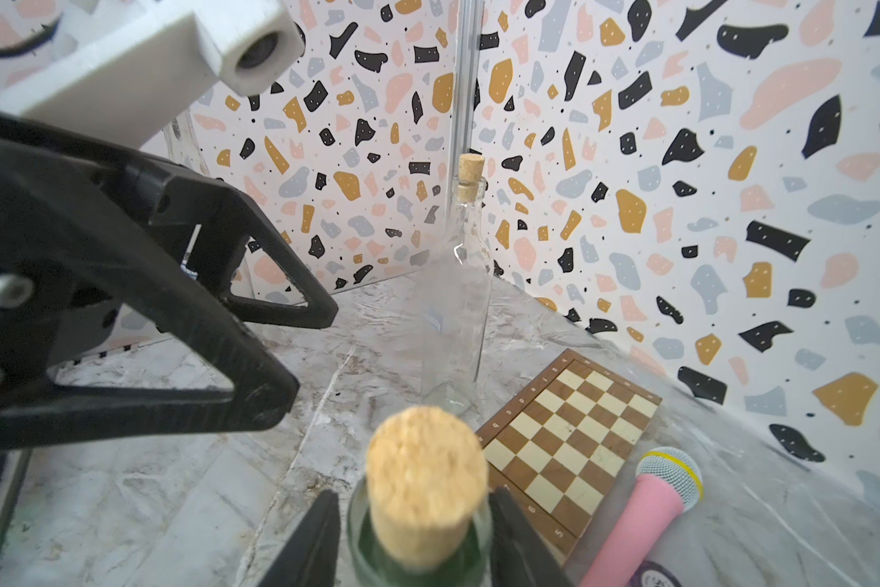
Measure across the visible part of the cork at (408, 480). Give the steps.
Actual size ≈ 2.2 cm
Edges: (366, 459), (473, 514)
Size in pixels = √((473 − 366)² + (514 − 459)²) = 120 px
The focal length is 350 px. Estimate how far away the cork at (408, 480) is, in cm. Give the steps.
Distance from the camera = focal length × actual size / size in pixels = 350 × 2.2 / 120 = 6.4 cm
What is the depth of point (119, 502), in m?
0.334
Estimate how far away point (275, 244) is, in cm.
18.3
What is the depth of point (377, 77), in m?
0.619
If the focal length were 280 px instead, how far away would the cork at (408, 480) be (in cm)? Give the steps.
Distance from the camera = focal length × actual size / size in pixels = 280 × 2.2 / 120 = 5.1 cm
